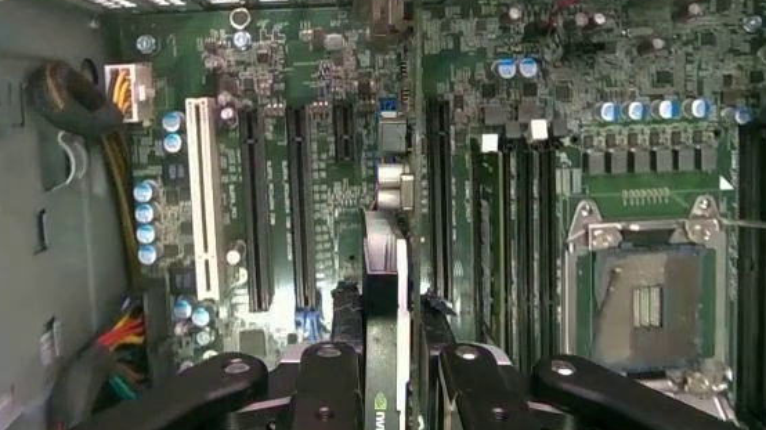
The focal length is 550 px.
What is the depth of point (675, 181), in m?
0.247
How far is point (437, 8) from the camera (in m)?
0.240
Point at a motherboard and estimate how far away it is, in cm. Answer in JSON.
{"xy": [546, 151], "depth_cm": 24.0}
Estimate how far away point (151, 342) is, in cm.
22.4
